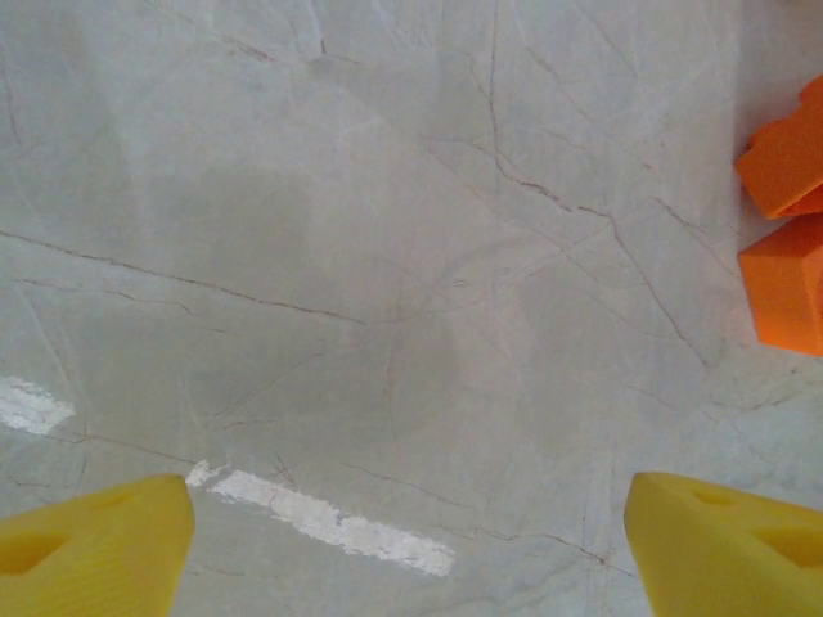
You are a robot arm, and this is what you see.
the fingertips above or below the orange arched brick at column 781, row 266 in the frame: Below.
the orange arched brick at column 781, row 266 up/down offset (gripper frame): Up: 22 millimeters.
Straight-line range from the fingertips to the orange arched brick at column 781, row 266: 123 millimeters.
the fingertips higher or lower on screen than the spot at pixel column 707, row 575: Higher.
